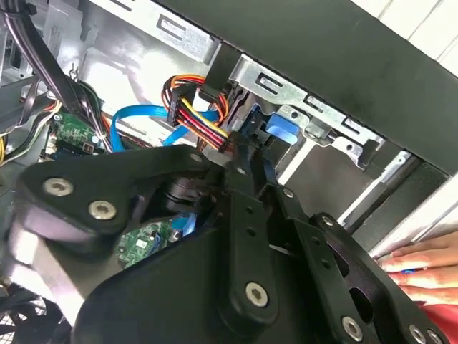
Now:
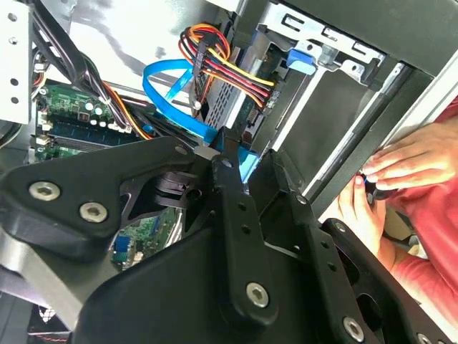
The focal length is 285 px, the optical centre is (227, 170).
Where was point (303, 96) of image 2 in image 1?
[288, 168]
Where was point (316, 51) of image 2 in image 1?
[302, 120]
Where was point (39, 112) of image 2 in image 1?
[49, 136]
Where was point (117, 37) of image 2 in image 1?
[136, 80]
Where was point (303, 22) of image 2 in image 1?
[281, 85]
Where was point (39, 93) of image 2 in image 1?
[52, 118]
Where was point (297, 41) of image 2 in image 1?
[278, 106]
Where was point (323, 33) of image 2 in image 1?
[305, 100]
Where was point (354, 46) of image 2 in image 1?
[345, 121]
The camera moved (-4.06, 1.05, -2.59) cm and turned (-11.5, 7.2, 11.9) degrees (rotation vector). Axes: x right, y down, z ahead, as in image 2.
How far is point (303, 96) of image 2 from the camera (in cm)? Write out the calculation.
In image 1: (288, 168)
Lens distortion: small
Corrected for the turn = (288, 168) rotated by (11.5, -7.2, -11.9) degrees = (245, 102)
Shift in x = 245 - 303 = -58 px
Pixels from centre = 245 - 227 = 18 px
Depth = (focal length * move right - pixels from centre * move ahead) / shift = (285 * (-4.06) - 18 * (-2.59)) / (-58) = (-1157.1 - (-46.62)) / (-58) = -1110.48 / (-58) = 19.1 cm
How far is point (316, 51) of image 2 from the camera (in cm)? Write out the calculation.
In image 1: (302, 120)
Lens distortion: small
Corrected for the turn = (302, 120) rotated by (11.5, -7.2, -11.9) degrees = (250, 49)
Shift in x = 250 - 316 = -66 px
Pixels from centre = 250 - 227 = 23 px
Depth = (focal length * move right - pixels from centre * move ahead) / shift = (285 * (-4.06) - 23 * (-2.59)) / (-66) = (-1157.1 - (-59.57)) / (-66) = -1097.53 / (-66) = 16.6 cm
